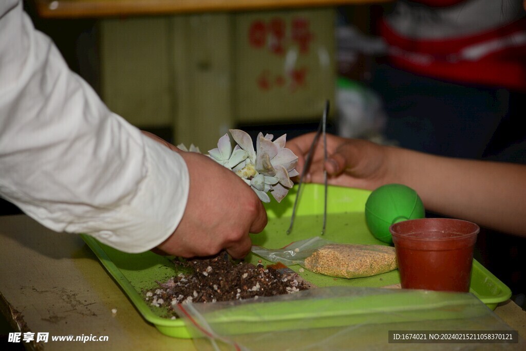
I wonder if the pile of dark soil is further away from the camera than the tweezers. No
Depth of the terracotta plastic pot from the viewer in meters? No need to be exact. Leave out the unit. 0.71
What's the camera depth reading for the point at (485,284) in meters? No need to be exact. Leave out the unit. 0.77
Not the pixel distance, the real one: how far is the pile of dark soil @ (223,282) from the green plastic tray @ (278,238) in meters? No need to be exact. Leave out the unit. 0.17
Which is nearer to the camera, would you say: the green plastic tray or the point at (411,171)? green plastic tray
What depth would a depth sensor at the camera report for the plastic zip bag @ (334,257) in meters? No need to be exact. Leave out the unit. 0.80
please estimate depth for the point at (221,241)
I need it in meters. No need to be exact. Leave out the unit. 0.73
